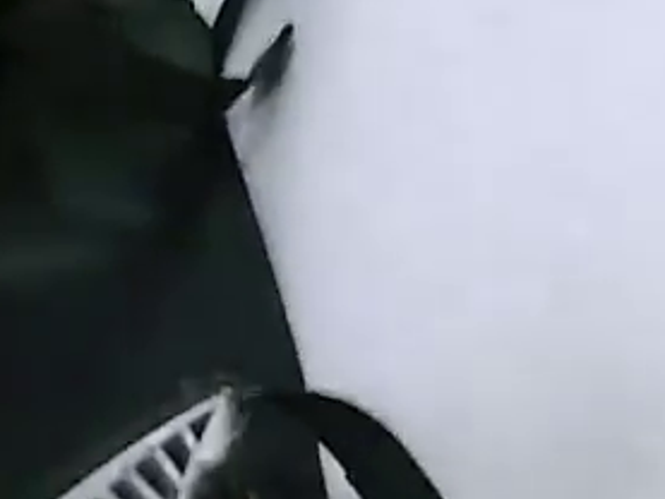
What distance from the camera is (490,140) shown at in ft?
1.06

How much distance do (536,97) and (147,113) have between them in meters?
0.17

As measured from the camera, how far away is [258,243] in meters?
0.40

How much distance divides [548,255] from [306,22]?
0.18 meters

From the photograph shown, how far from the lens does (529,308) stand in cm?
29.5

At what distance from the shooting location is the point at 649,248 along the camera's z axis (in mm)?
268

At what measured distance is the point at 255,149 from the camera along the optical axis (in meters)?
0.43

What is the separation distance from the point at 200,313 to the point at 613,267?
0.510ft

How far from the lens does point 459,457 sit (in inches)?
11.88

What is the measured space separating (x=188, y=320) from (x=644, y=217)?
166 mm

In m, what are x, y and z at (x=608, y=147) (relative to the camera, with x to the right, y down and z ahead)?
(0.073, -0.027, 0.287)

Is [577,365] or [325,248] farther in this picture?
[325,248]

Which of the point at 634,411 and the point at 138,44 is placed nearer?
the point at 634,411

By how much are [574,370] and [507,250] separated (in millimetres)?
44

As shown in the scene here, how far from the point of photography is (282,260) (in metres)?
0.40

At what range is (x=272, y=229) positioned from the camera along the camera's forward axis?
0.41 meters

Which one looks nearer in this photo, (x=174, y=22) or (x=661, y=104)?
(x=661, y=104)

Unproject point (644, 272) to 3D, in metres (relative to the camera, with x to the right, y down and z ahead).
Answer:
(0.077, 0.006, 0.267)

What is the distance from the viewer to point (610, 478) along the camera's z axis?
0.854 ft

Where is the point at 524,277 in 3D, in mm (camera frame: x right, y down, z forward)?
(53, 8, 299)
